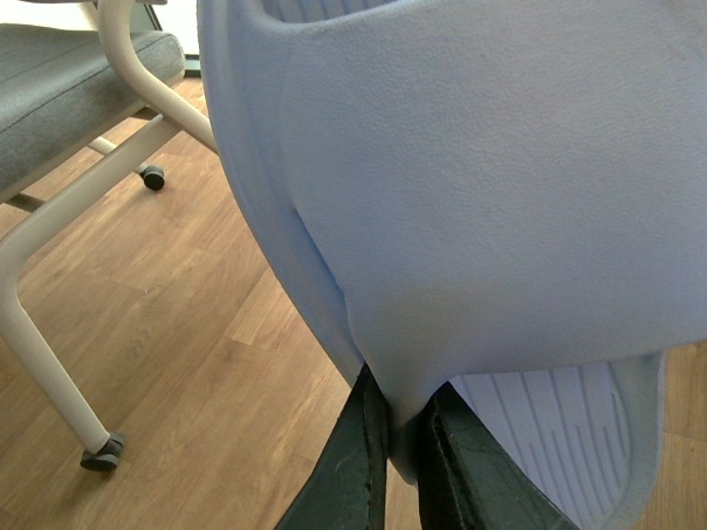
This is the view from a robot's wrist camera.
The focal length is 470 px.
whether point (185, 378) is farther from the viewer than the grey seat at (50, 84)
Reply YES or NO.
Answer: YES
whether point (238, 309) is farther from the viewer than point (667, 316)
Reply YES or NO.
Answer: YES
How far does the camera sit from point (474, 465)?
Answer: Point (474, 465) sits 67 mm from the camera.
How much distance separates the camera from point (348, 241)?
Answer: Seen from the camera, point (348, 241) lies at a depth of 79 mm.
